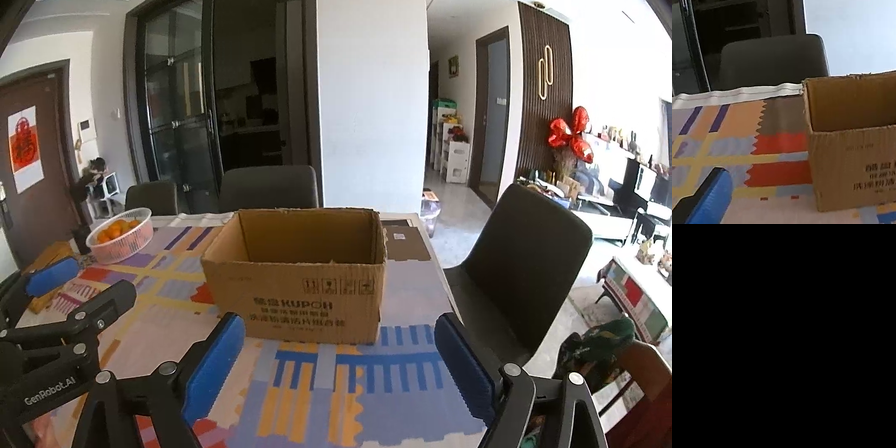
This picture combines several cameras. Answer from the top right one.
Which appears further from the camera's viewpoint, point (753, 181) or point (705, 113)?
point (705, 113)

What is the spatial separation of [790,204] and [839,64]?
1253 mm

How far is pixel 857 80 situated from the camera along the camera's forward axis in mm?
403

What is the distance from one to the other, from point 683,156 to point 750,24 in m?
2.111

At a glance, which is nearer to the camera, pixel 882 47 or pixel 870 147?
pixel 870 147

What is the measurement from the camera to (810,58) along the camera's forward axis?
0.858 m

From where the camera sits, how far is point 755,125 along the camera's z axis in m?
0.607

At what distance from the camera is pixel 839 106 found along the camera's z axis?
0.429 metres

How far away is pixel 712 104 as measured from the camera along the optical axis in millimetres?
736

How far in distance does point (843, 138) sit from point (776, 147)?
25.7 centimetres

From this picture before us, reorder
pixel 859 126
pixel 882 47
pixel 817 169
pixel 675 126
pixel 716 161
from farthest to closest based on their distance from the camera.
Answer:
pixel 882 47 → pixel 675 126 → pixel 716 161 → pixel 859 126 → pixel 817 169

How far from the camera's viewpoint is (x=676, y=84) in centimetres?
186.9

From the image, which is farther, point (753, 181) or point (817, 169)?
point (753, 181)

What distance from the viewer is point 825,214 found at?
1.190ft

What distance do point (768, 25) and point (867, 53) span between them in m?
0.690

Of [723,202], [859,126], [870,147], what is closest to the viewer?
[723,202]

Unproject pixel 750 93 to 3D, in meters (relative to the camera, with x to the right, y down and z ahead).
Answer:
(-0.100, -0.053, 0.764)

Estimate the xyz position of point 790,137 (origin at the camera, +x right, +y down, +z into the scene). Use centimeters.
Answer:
(1.3, 5.4, 54.8)

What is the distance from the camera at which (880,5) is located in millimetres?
1318

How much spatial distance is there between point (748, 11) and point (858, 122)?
85.74 inches

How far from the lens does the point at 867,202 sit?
35.0 cm

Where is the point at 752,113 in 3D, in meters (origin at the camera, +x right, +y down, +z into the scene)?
(-0.080, 0.003, 0.663)

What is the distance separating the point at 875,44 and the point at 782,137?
44.86 inches
